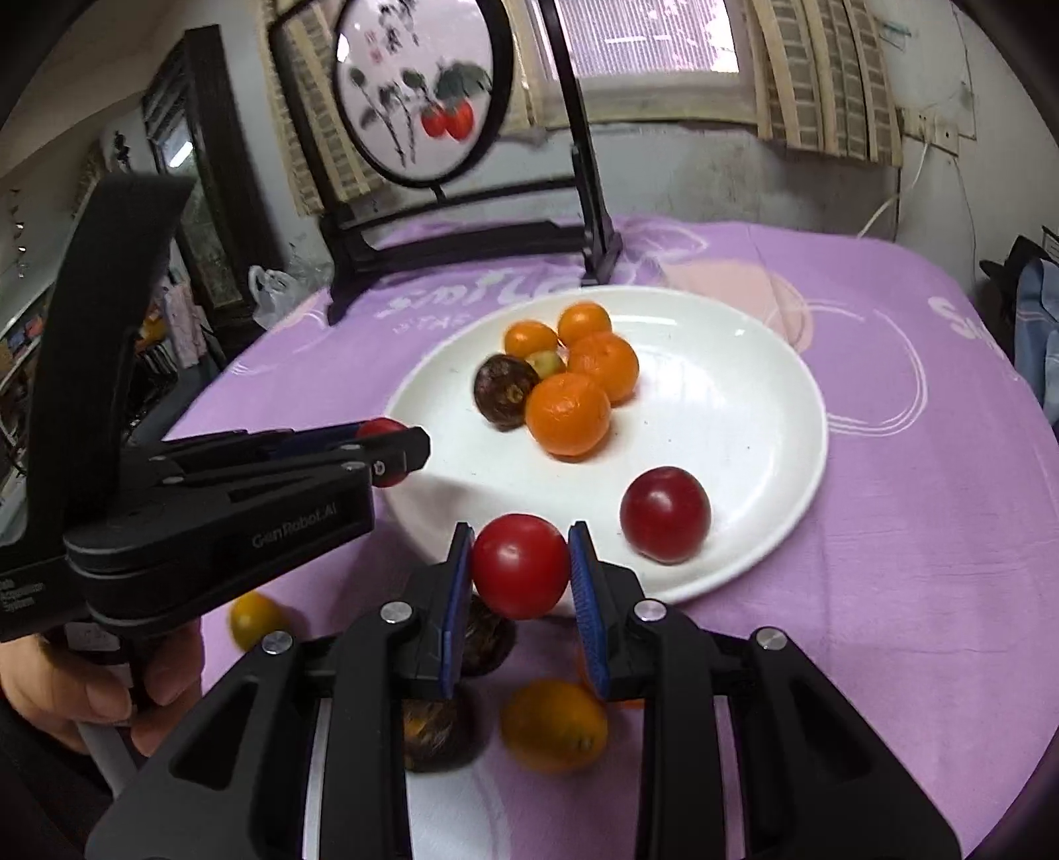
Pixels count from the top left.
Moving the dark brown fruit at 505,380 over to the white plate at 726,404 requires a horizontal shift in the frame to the right.
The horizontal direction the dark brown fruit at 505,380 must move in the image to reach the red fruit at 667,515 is right.
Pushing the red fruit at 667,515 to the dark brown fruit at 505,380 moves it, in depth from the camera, farther
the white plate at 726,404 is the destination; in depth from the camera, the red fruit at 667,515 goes farther
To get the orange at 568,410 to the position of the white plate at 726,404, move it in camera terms 10 cm to the right, 1 cm up and 2 cm forward.
